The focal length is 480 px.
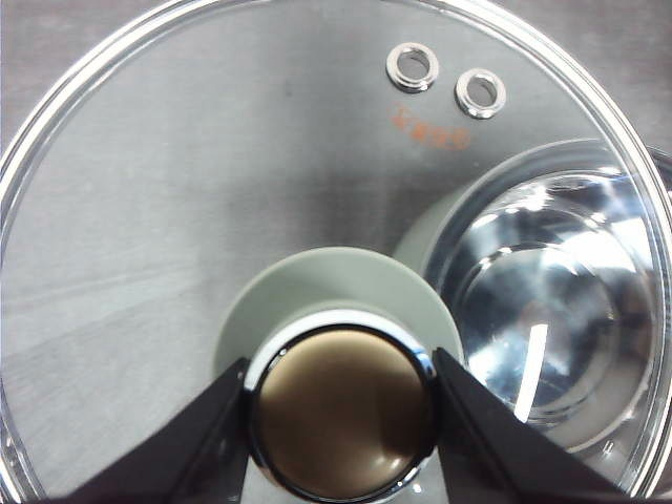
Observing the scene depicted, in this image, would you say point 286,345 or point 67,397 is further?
point 67,397

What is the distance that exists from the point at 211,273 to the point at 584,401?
0.32 m

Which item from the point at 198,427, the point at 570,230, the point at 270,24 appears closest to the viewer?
the point at 198,427

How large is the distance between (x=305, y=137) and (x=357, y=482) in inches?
14.73

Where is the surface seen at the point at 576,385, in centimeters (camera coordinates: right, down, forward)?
(18.2, 10.8, 38.5)

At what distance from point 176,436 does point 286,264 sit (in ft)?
0.18

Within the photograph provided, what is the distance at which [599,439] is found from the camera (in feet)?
1.22

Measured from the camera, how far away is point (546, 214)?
0.35 metres

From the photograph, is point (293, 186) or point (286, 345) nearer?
point (286, 345)

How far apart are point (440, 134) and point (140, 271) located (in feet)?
0.96

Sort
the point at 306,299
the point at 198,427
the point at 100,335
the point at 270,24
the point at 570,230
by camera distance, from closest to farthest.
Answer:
the point at 198,427
the point at 306,299
the point at 570,230
the point at 100,335
the point at 270,24

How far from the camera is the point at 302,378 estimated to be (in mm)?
94

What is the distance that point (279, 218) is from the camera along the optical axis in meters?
0.42

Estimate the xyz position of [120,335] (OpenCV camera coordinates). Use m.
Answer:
(-0.192, 0.070, 0.401)

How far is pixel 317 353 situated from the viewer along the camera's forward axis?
3.70 inches

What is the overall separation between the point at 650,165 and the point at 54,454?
1.479 ft

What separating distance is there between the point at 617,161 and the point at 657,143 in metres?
0.34

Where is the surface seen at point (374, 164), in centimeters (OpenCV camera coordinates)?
(2.3, -7.9, 43.4)

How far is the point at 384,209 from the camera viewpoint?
42.9 cm

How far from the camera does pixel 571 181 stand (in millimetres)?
314

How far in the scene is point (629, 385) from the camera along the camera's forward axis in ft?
1.26

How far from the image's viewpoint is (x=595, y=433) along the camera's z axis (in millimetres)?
375

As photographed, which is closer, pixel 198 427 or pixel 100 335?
pixel 198 427
